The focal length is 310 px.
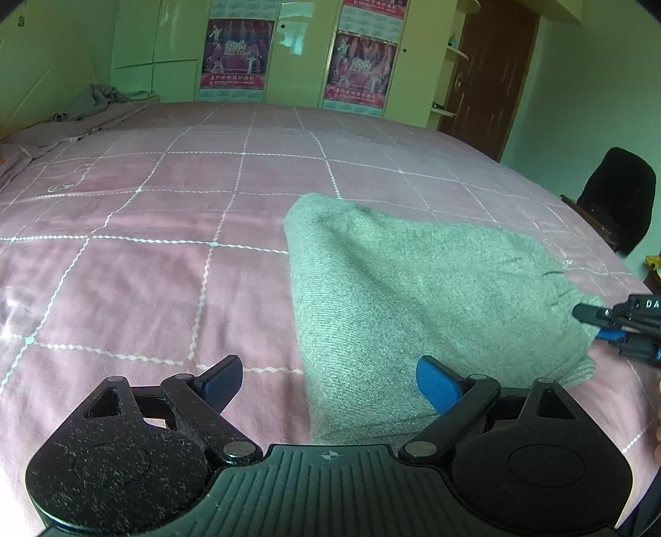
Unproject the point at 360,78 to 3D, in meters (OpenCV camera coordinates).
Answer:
(0.174, -1.308, 1.652)

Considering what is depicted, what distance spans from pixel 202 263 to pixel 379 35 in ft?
6.48

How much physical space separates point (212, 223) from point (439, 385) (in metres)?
0.32

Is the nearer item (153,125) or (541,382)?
(541,382)

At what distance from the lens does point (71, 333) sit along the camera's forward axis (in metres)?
0.19

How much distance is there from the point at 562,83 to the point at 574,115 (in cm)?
37.4

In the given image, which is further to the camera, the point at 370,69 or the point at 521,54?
the point at 521,54

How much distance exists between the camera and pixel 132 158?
20.38 inches

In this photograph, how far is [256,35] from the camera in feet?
4.41

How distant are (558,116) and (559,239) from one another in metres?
2.48

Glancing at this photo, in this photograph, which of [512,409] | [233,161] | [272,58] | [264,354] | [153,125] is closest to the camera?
[512,409]

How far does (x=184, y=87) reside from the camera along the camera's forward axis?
1.45 m

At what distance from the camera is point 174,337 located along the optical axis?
0.21 m

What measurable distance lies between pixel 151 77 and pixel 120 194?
1.66 metres

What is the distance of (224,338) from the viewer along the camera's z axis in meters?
0.23

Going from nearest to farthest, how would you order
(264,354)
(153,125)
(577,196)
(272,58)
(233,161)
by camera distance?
(264,354) < (233,161) < (153,125) < (272,58) < (577,196)

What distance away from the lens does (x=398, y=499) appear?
1.87 inches

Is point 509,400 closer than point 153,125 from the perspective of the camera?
Yes

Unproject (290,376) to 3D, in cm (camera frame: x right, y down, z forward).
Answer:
(-2.9, 6.1, 21.0)

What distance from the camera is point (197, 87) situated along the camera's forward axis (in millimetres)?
1474

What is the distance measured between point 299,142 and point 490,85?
2615mm

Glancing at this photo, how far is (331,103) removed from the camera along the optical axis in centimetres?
173.2

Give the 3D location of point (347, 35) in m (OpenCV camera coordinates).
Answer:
(0.092, -1.517, 1.440)
